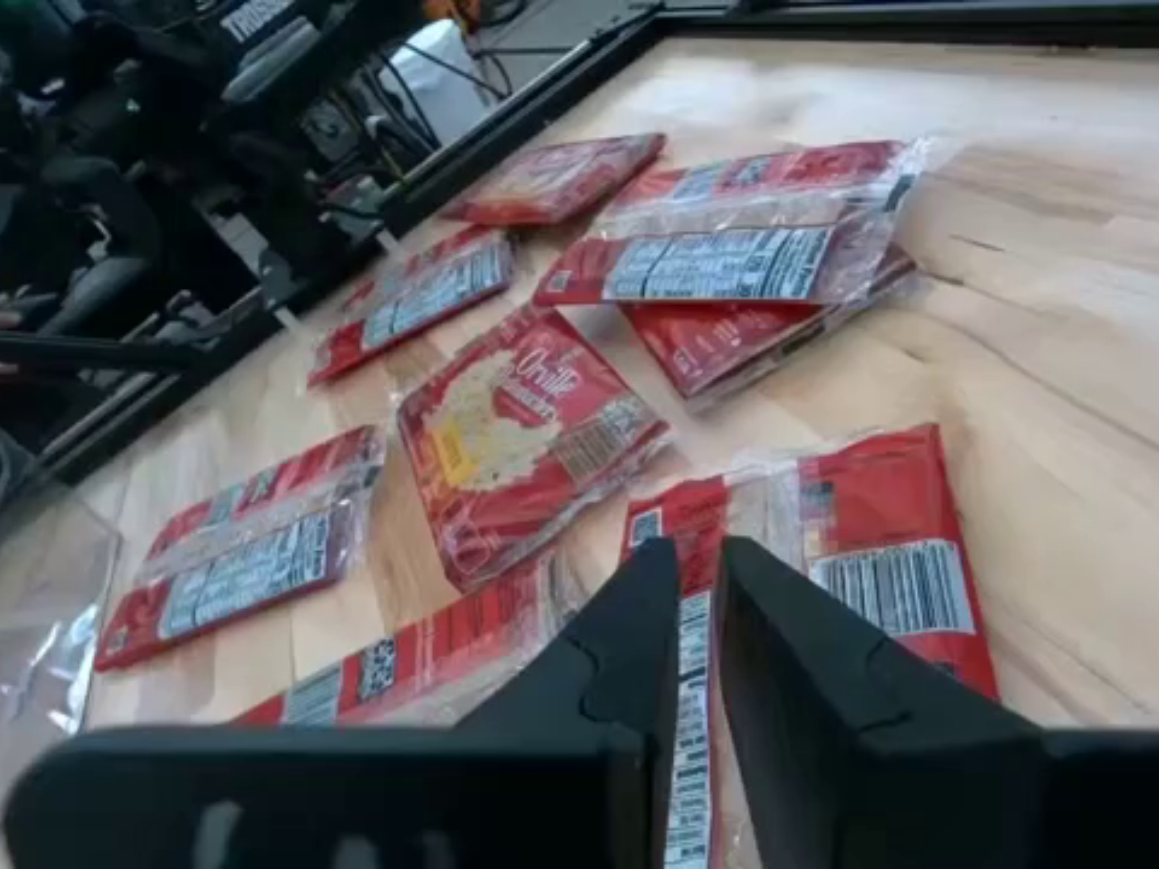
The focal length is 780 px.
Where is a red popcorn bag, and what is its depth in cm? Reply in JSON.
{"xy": [527, 423], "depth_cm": 34.0}
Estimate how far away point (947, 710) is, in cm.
6.1
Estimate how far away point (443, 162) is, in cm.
68.6
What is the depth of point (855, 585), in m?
0.204
